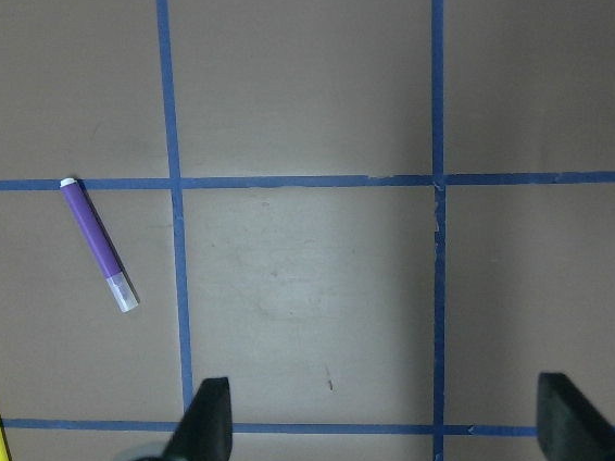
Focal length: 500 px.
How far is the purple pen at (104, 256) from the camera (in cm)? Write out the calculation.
True size ~ 13.5 cm
Edges: (65, 178), (131, 308)
Size in pixels = sqrt((131 - 65)**2 + (308 - 178)**2) = 146 px
Depth = focal length * true size / size in pixels = 500 * 13.5 / 146 = 46.2 cm
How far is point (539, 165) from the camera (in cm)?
44.8
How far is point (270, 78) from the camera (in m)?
0.45
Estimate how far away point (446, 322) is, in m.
0.47
